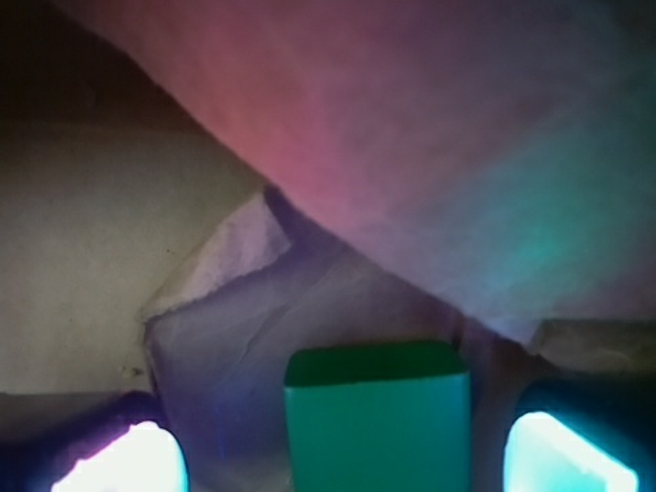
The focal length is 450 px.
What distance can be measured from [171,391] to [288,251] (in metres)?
0.04

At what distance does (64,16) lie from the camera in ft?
0.29

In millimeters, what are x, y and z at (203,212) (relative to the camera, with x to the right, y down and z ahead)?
(-25, -7, 90)

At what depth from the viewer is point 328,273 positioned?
0.281ft

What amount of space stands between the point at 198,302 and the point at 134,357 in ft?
0.06

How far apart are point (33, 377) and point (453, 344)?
0.08 m

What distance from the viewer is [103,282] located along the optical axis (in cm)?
8.7

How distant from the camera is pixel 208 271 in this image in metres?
0.09

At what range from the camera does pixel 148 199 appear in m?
0.09

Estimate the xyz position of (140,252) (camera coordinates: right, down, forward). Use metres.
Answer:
(-0.037, 0.001, 0.088)

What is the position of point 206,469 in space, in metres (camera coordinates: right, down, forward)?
(-0.024, 0.044, 0.086)

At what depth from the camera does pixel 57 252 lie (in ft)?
0.28

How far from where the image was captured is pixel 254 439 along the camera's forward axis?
0.281ft

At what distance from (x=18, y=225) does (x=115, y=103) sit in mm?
31

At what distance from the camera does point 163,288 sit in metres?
0.09

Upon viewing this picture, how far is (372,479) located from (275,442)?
25mm

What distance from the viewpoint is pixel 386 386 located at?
67 millimetres

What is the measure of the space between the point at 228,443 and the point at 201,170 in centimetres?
5.5
